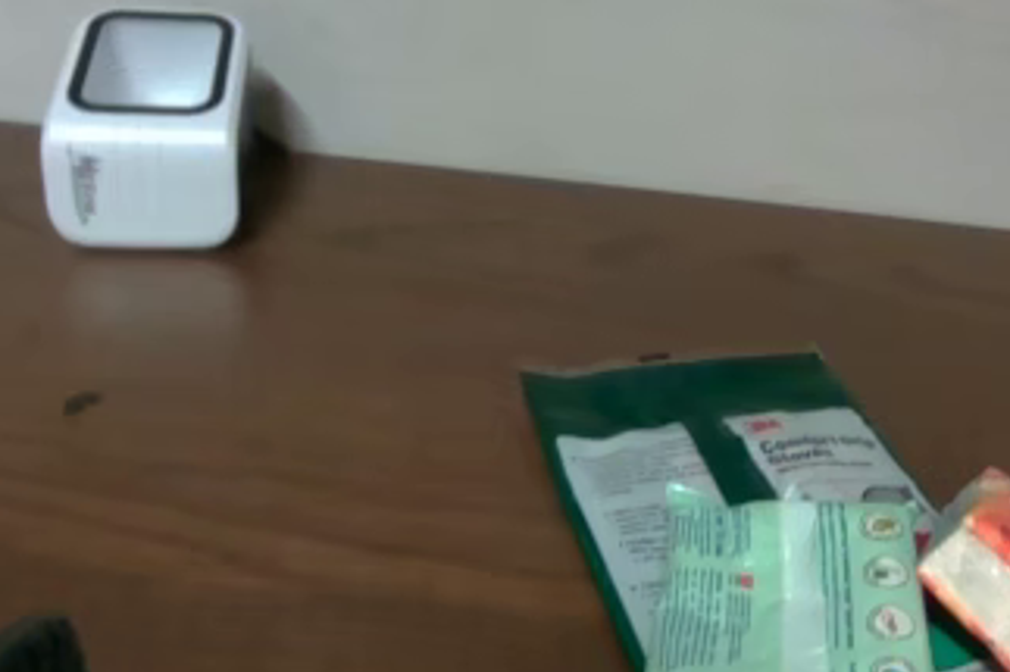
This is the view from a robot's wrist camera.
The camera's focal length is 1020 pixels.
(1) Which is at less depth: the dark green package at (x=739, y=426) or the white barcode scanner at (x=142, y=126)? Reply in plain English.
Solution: Weighing the dark green package at (x=739, y=426) against the white barcode scanner at (x=142, y=126) for camera distance, the nearer is the dark green package.
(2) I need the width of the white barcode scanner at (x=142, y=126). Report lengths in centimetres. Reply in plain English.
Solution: The span of the white barcode scanner at (x=142, y=126) from edge to edge is 8.8 centimeters.
